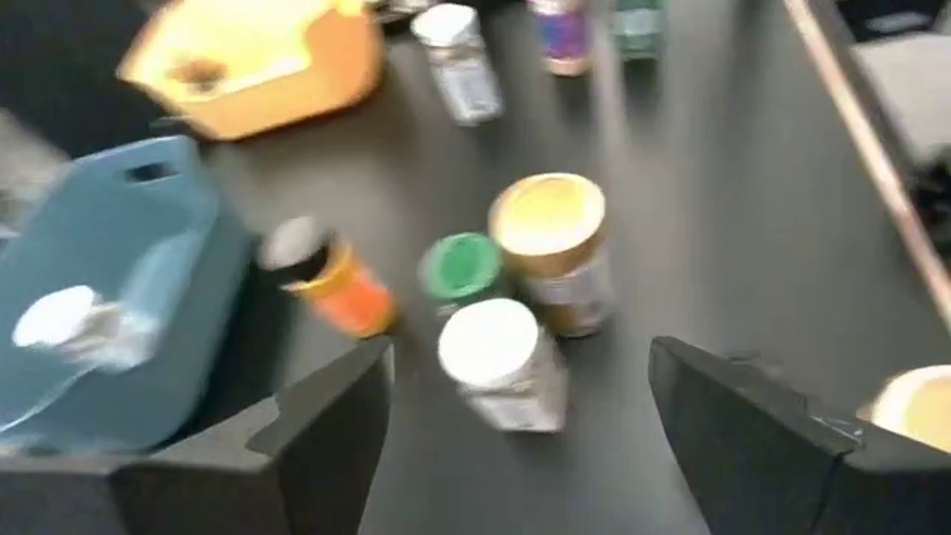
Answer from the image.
Question: For grasp planning: is the width of the tan-lidded jar at (546,216) more than 8.8 cm?
Answer: nope

Question: Would a 2.2 cm gap between the fingers be wide enough for the green-lidded jar at (461,266)?
Answer: nope

Question: Relative to the green-lidded jar at (461,266), where is the tan-lidded jar at (546,216) along the camera's left/right, up/down and forward/back axes? (Unit: centimeters)
Answer: right by 4.8, up by 2.9, back by 0.2

